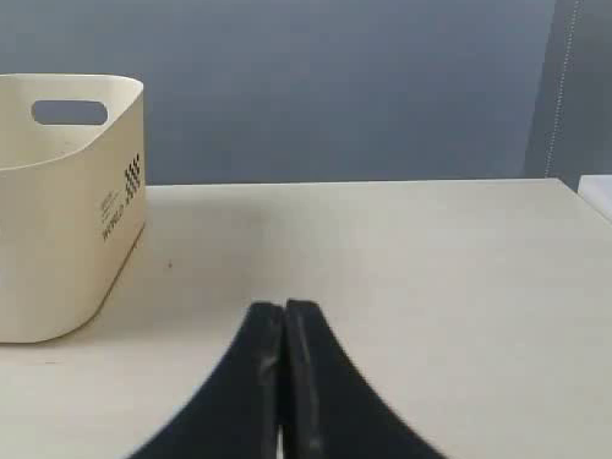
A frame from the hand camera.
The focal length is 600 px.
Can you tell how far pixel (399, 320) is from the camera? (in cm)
Looks like 49.1 cm.
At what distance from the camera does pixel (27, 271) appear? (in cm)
42.2 cm, roughly.
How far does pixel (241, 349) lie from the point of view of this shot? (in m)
The camera is 0.096 m from pixel (241, 349).
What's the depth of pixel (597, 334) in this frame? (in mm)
Pixel (597, 334) sits about 480 mm away.
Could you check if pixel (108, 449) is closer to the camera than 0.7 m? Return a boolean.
true
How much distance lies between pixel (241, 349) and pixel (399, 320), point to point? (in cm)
Best guess: 40.7 cm.
